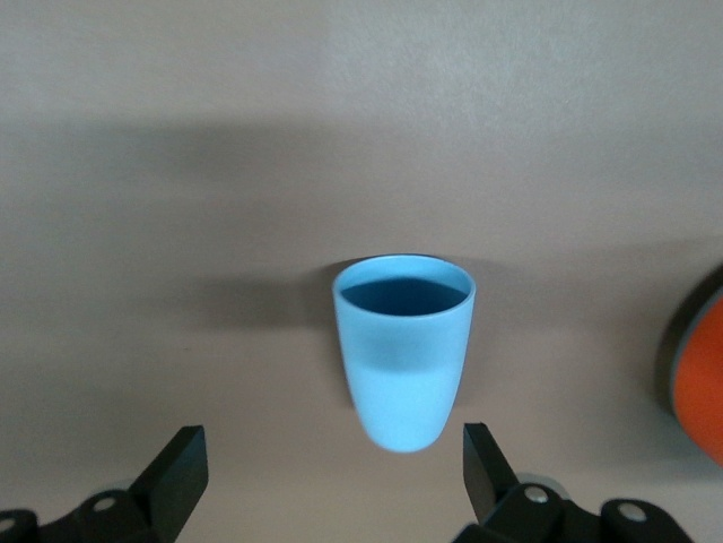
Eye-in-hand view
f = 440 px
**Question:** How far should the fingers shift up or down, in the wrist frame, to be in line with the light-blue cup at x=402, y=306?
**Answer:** up: 2.5 centimetres

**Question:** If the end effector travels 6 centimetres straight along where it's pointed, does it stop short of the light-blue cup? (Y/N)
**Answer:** Y

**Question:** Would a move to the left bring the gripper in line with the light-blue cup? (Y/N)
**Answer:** N

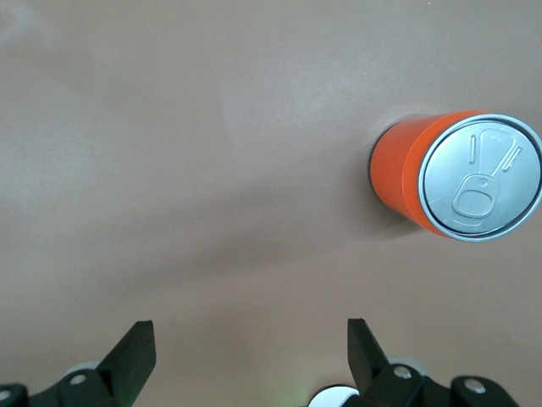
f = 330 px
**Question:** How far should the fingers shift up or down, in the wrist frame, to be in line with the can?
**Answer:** up: 7.0 centimetres

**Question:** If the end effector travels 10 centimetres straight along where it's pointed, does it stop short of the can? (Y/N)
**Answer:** Y

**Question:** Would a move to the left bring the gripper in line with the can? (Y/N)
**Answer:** N

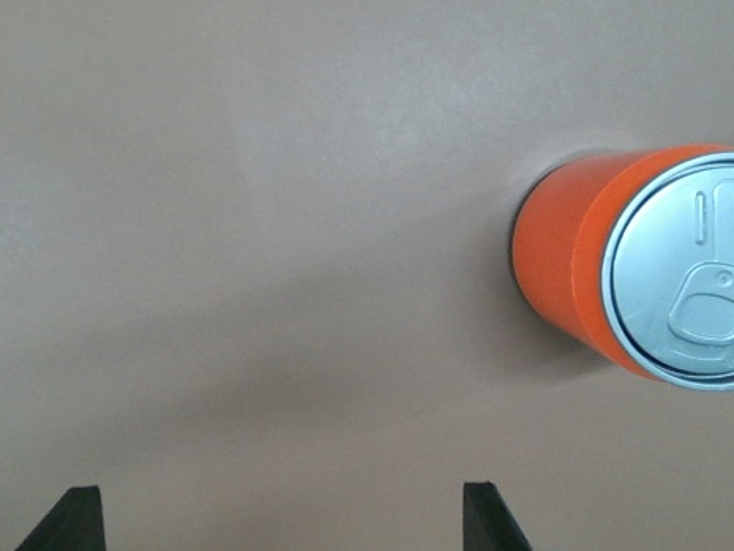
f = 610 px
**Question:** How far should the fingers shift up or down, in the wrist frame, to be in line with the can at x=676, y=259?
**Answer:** up: 3.8 centimetres

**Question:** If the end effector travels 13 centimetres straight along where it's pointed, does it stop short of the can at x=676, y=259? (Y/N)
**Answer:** Y

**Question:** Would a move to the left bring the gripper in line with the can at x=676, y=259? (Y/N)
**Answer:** N

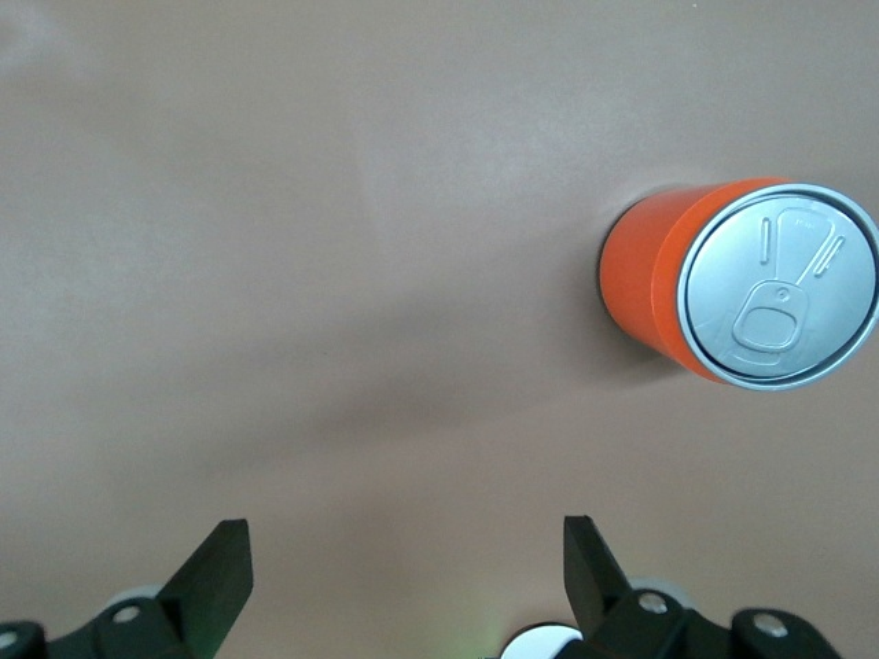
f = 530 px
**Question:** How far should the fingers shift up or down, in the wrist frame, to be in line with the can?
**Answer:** up: 7.0 centimetres

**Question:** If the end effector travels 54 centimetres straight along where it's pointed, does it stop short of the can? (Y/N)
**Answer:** N

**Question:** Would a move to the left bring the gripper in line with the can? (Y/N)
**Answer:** N

